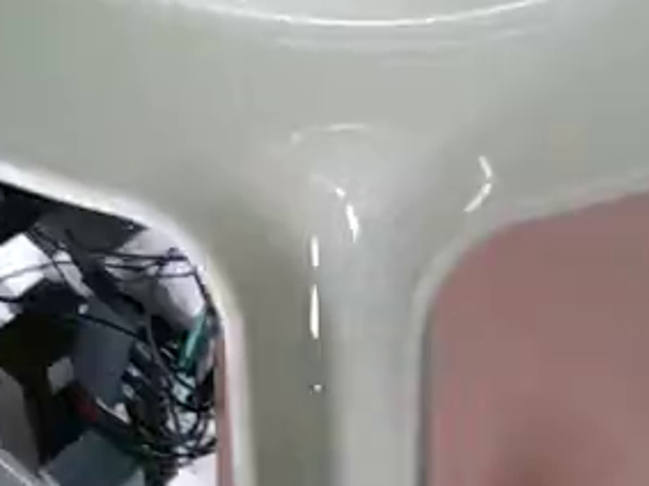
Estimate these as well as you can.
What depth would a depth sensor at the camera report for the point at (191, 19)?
It's 6 inches away.

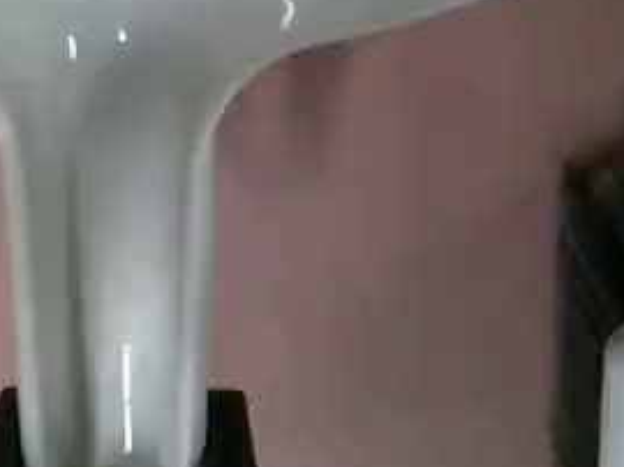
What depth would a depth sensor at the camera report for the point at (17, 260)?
It's 5 inches away.

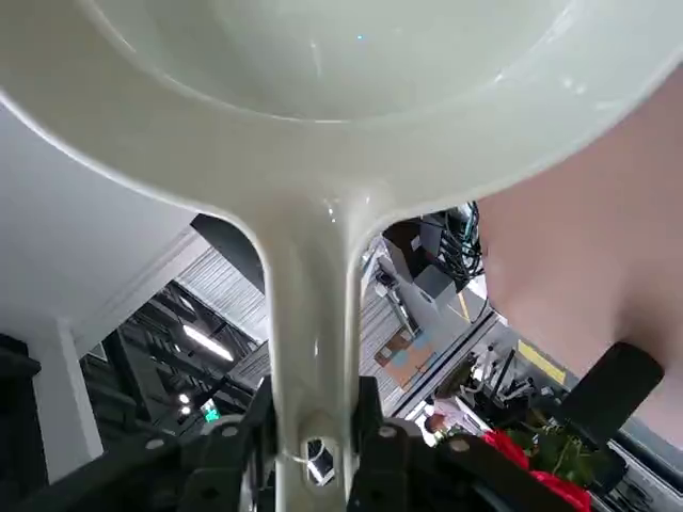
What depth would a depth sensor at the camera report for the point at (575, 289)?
It's 31 inches away.

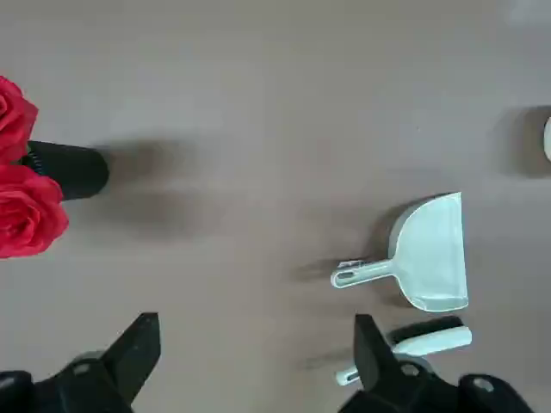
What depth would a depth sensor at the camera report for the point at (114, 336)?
It's 26 inches away.

